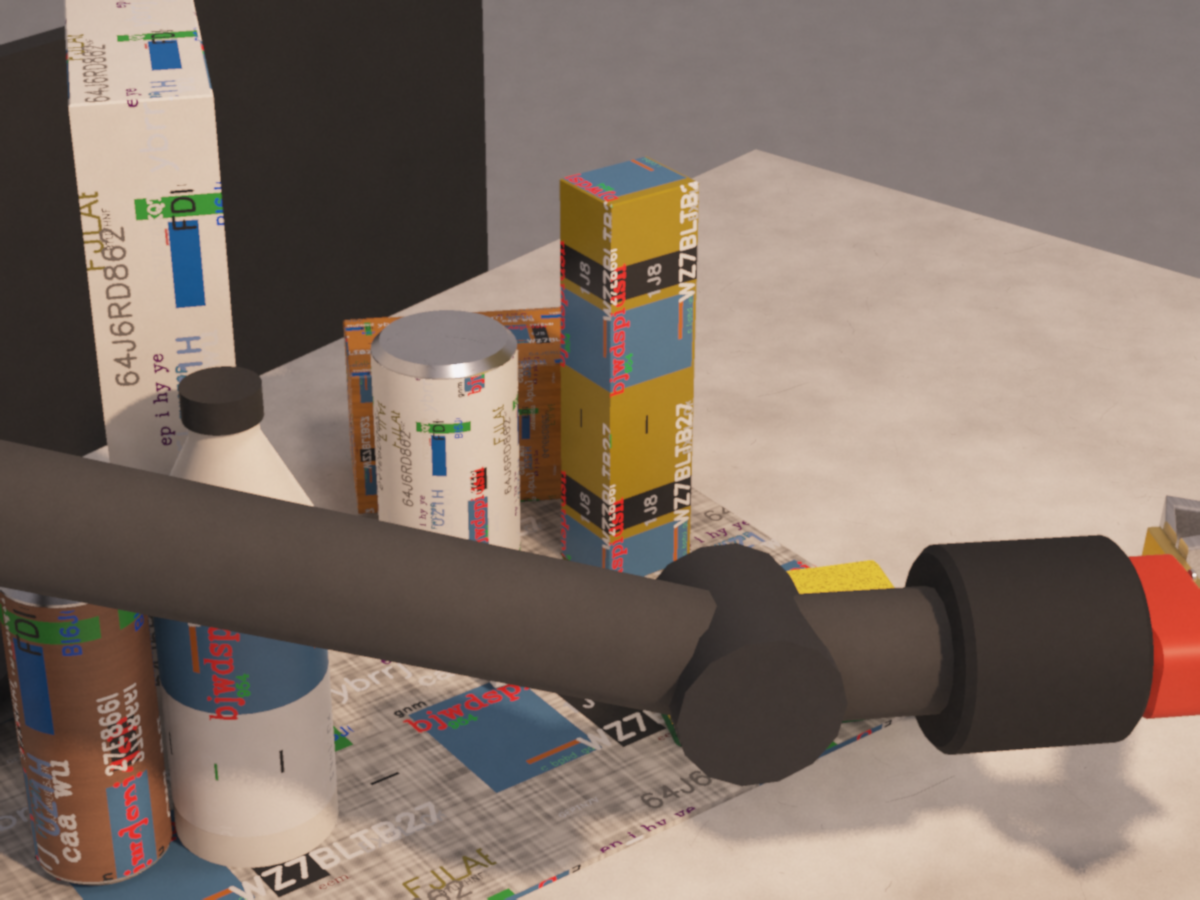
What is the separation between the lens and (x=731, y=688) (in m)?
0.747

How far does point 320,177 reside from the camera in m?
1.634

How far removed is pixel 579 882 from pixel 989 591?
8.43 inches

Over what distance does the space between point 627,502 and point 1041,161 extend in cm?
233.3

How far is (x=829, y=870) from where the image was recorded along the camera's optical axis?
0.883 m

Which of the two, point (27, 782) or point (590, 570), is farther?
point (27, 782)

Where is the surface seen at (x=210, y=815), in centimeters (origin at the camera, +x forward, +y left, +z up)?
(87.0, 15.0, -14.1)

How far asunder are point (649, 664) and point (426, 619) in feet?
0.256

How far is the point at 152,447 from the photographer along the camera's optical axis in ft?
2.831

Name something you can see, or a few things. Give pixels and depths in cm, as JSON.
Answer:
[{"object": "can", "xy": [448, 425], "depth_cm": 100.1}]

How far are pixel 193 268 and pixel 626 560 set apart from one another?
30.1 cm

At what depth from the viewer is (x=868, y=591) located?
0.787m

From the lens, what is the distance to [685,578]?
78.4 cm

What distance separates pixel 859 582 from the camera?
1000 mm

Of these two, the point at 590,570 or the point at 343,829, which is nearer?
the point at 590,570

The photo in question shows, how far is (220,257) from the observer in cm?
83.3

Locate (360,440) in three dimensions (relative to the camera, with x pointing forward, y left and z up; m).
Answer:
(1.100, 0.117, 0.005)

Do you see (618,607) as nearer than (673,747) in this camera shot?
Yes
